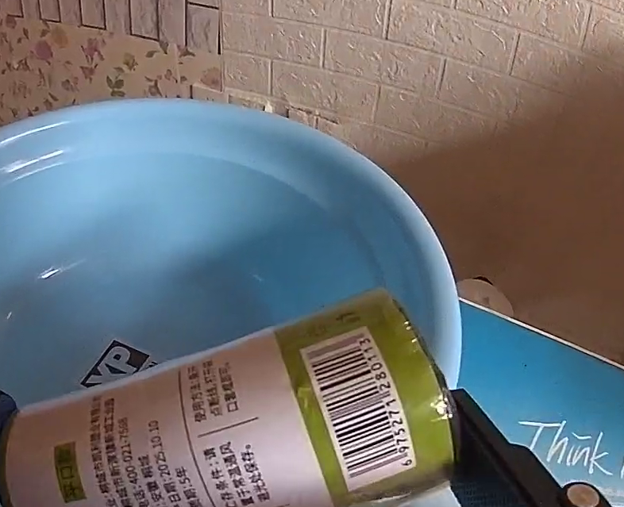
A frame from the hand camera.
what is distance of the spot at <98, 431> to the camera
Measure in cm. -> The spot at <98, 431> sits about 8.3 centimetres away.
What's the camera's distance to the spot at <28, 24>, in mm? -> I'd say 957 millimetres.
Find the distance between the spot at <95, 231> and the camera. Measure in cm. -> I'd estimate 26.1 centimetres.
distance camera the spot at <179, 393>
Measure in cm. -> The depth is 8.8 centimetres.
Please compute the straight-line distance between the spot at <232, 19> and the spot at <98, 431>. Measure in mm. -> It comes to 833 millimetres.
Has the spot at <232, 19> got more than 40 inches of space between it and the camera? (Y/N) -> N
